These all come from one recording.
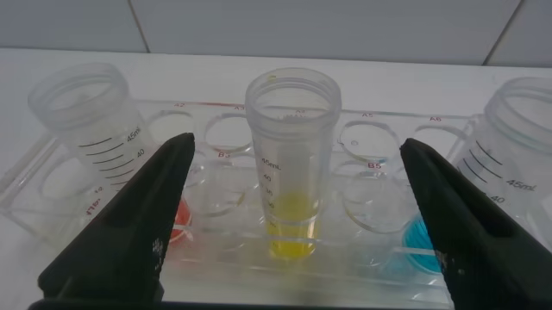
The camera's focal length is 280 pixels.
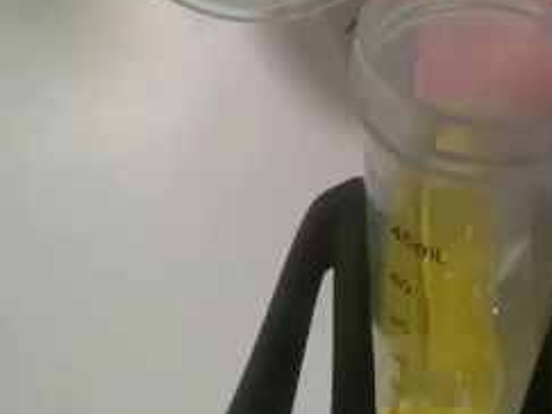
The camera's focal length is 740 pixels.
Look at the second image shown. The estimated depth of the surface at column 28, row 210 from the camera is 26 centimetres.
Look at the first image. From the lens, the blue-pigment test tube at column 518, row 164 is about 8 centimetres away.
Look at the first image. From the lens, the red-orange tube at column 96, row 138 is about 10 centimetres away.
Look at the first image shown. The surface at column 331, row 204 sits 19 centimetres from the camera.
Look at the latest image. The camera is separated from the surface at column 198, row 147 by 28 centimetres.
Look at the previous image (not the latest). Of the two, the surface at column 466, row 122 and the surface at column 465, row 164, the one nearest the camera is the surface at column 465, row 164.
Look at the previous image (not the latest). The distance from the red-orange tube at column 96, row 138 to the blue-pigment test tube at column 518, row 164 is 13 centimetres.
